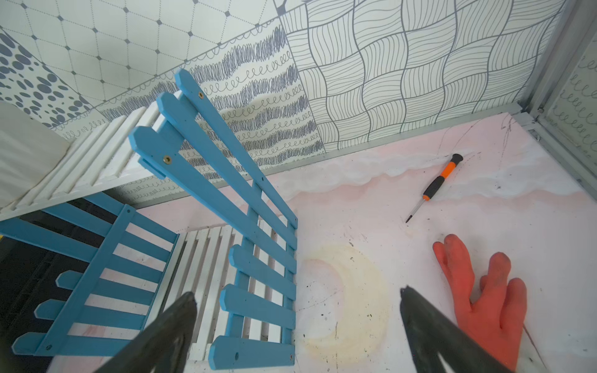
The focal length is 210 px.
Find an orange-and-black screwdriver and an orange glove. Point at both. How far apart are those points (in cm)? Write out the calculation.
Orange-and-black screwdriver: at (432, 189), depth: about 33.6 cm
Orange glove: at (490, 319), depth: about 22.0 cm
Difference across the image: about 12.5 cm
Depth difference = 33.6 - 22.0 = 11.6 cm
Straight-line distance = sqrt(difference across the image^2 + depth difference^2) = sqrt(12.5^2 + 11.6^2) = 17.1 cm
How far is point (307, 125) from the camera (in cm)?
44.5
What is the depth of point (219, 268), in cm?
38.7
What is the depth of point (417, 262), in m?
0.298
